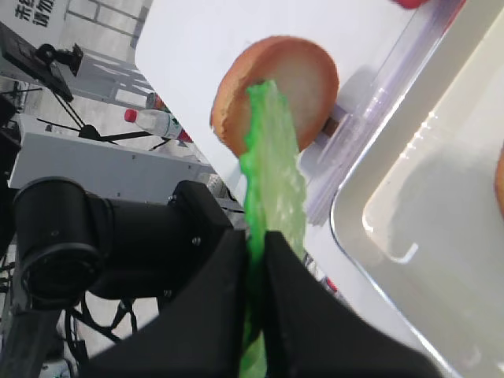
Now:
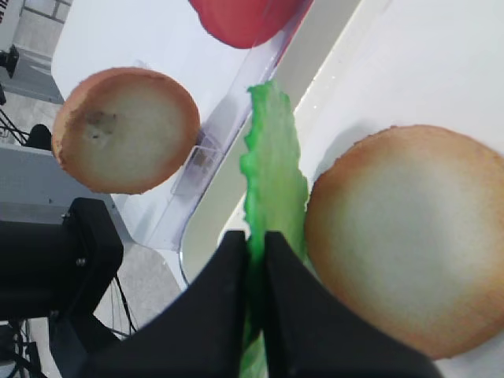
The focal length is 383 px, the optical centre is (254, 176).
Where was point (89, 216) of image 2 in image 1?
[197, 196]
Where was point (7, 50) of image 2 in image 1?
[71, 49]
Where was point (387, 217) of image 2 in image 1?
out of view
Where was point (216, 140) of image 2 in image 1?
[353, 112]
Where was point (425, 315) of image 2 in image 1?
out of view
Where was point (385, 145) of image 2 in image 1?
out of view
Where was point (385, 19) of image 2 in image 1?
out of view
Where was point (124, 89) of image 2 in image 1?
[283, 57]
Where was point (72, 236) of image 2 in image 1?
[183, 216]
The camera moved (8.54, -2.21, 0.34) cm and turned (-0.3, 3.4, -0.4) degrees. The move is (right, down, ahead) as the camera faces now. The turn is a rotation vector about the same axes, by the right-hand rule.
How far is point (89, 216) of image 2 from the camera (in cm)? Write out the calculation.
Match in image 1: (197, 196)
Lens distortion: small
Without the rotation = (197, 196) rotated by (0.3, -3.4, 0.4) degrees = (173, 194)
Shift in x = 173 − 89 = 84 px
Pixels from centre = 173 − 254 = -81 px
Depth = (focal length × move right − pixels from centre × move ahead) / shift = (383 × 8.54 − (-81) × 0.34) / 84 = (3270.82 − (-27.54)) / 84 = 3298.36 / 84 = 39.3 cm
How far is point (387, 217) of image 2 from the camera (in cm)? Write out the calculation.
Match in image 1: out of view, so can't triangulate
Depth by eye ≈ 16.9 cm
